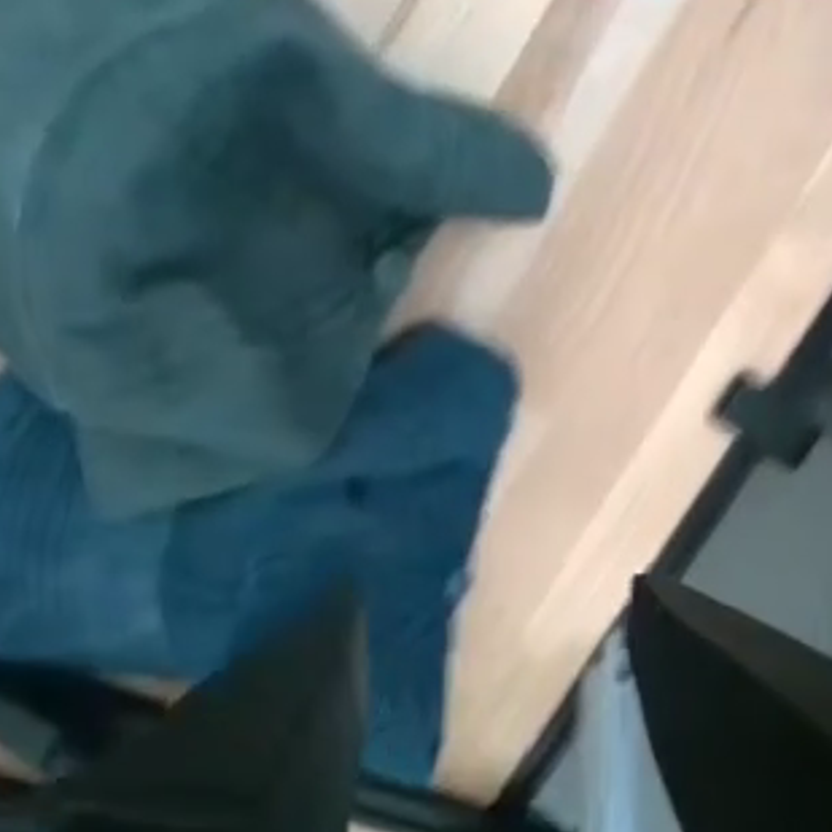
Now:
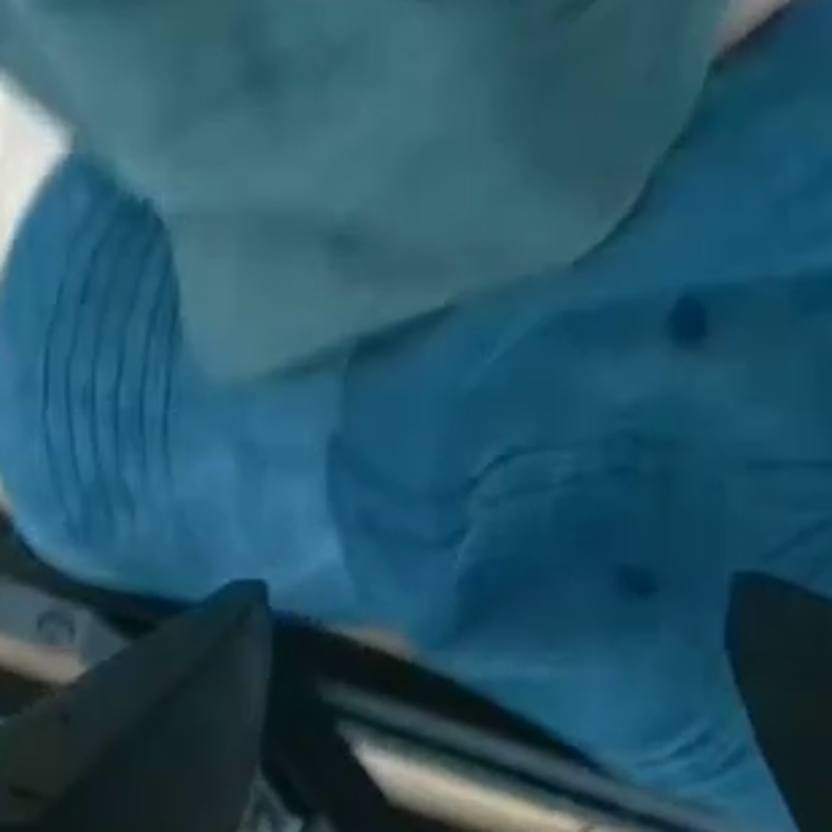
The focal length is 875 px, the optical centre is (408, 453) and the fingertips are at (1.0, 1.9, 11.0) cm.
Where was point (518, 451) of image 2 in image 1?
[269, 558]
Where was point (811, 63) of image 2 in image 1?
[412, 376]
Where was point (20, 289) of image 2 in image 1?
out of view
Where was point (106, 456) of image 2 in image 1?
[14, 561]
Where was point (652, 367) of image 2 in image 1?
[338, 516]
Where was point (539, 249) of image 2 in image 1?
[291, 458]
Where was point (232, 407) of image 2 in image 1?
[103, 535]
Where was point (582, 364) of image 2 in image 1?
[304, 514]
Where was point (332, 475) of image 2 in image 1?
[162, 573]
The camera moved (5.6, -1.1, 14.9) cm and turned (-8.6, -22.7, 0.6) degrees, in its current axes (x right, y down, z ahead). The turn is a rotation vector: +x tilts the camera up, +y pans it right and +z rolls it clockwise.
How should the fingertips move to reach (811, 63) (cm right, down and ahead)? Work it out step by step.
Same point in image 1: (412, 376)
Lens distortion: small
Without the rotation = (412, 376) rotated by (8.6, 22.7, -0.6) degrees = (783, 224)
Shift in y = 224 - 63 = 161 px
Pixels from centre = 224 - 453 = -229 px
Depth = (focal length * move down - pixels from centre * move ahead) / shift = (875 * (-1.1) - (-229) * 14.9) / 161 = (-962.5 - (-3412.1)) / 161 = 2449.6 / 161 = 15.2 cm
Right of the camera ≈ 7.1 cm
Down from the camera ≈ -6.9 cm
Offset = (right, down, depth) - fingertips = (7.1, -6.9, 15.2) - (1.0, 1.9, 11.0) = (6.1, -8.8, 4.2) cm
Between the fingers? no
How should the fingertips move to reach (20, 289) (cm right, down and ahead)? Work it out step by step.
Same point in image 1: out of view, so can't triangulate
Depth by eye ≈ 18.1 cm
Right of the camera = (x - centre x) * depth / focal length = (20 - 408) * 18.1 / 875 = -8.0 cm
Down from the camera = (y - centre y) * depth / focal length = (289 - 453) * 18.1 / 875 = -3.4 cm
Offset = (right, down, depth) - fingertips = (-8.0, -3.4, 18.1) - (1.0, 1.9, 11.0) = (-9.0, -5.3, 7.1) cm
Between the fingers? no
